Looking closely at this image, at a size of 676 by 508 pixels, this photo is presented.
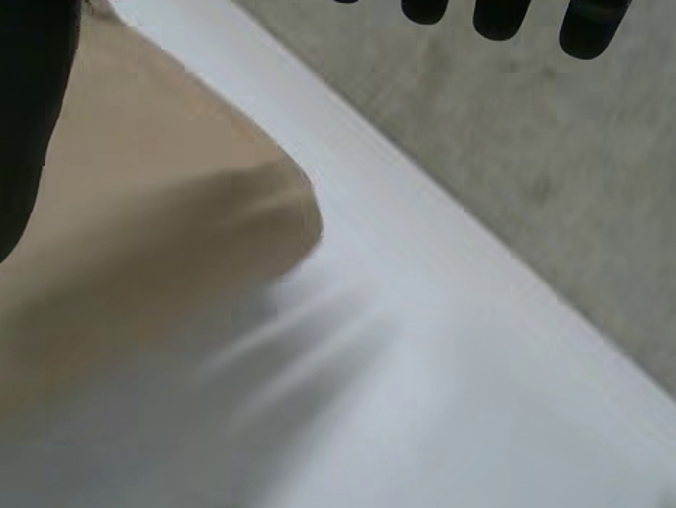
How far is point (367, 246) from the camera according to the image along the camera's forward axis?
1.388ft

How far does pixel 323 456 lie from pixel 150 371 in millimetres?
81

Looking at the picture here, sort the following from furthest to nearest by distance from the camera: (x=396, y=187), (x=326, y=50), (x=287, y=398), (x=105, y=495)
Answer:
(x=326, y=50) > (x=396, y=187) > (x=287, y=398) > (x=105, y=495)

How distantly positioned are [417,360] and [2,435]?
0.232 meters

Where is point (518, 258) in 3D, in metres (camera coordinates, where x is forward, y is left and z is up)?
(0.647, -0.201, -0.004)

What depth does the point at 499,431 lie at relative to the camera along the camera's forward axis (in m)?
0.347

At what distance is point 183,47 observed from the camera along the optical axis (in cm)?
50.1

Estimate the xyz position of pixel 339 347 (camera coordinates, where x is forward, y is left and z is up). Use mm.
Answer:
(311, -1, -50)

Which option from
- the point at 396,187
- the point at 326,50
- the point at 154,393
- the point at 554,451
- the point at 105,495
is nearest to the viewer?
the point at 105,495

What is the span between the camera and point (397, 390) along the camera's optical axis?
0.314 m

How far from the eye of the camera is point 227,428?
0.228 metres

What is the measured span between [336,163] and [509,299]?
0.654ft

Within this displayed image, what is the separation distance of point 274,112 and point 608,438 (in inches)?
14.87

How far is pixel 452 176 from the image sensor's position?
66.7 cm

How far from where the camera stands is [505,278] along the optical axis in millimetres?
563

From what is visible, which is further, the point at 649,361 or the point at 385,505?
the point at 649,361

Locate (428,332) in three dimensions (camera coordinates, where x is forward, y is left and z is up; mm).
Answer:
(384, -59, -52)

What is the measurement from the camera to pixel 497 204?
2.134 feet

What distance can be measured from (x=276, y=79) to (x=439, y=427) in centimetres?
41.6

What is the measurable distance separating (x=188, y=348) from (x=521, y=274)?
17.63 inches

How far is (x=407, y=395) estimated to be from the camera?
1.042ft

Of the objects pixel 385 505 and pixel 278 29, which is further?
pixel 278 29

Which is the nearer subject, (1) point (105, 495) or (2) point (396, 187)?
(1) point (105, 495)
